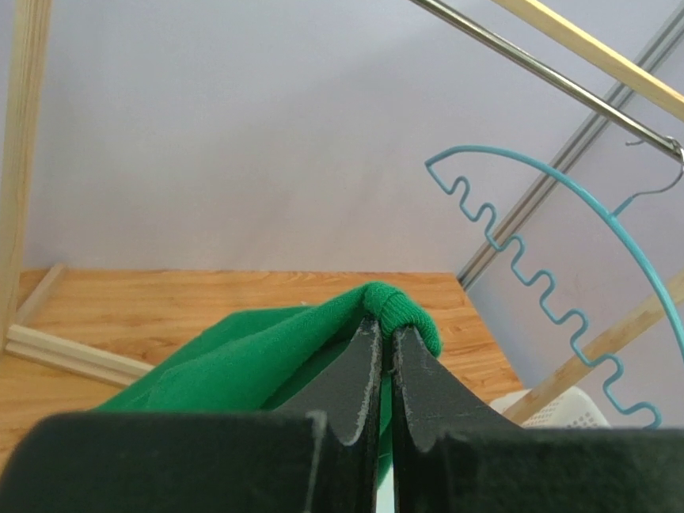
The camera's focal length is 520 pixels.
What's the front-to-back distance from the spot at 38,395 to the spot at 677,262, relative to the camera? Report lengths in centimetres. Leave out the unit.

17.9

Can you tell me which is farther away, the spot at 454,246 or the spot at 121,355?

spot at 454,246

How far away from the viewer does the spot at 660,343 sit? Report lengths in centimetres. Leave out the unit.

81.6

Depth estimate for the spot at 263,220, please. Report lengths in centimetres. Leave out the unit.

81.7

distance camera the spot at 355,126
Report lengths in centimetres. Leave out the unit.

73.8

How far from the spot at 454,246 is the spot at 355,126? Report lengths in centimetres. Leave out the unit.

44.0

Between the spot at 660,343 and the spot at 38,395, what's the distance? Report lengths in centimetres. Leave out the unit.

90.5

